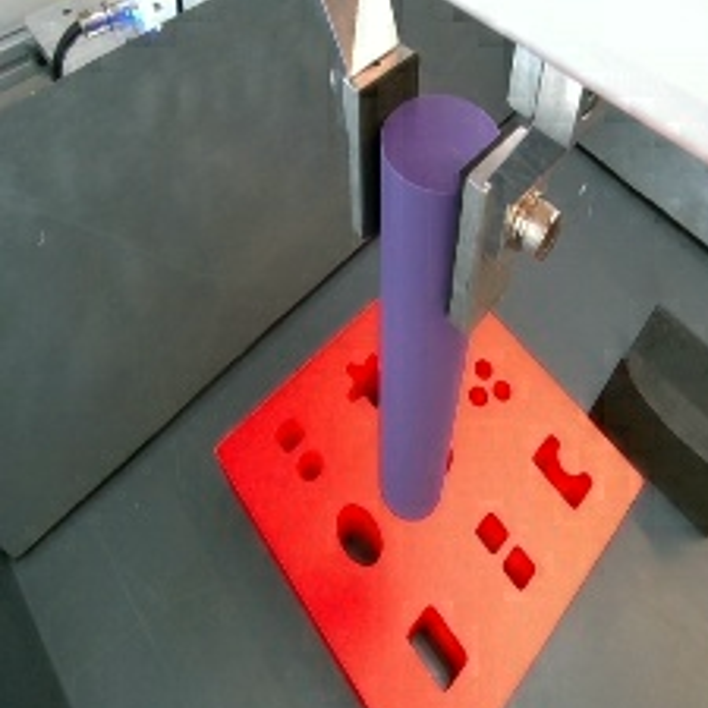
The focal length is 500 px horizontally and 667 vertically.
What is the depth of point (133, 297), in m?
0.387
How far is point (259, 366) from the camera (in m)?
0.445
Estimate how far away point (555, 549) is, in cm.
34.0
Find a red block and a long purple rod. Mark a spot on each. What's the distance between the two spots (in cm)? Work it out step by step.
Red block: at (476, 564), depth ≈ 33.3 cm
Long purple rod: at (420, 325), depth ≈ 15.7 cm
Offset across the image ≈ 12.4 cm
Depth offset = 33.3 - 15.7 = 17.6 cm
Total distance = √(offset across the image² + depth offset²) = √(12.4² + 17.6²) = 21.5 cm
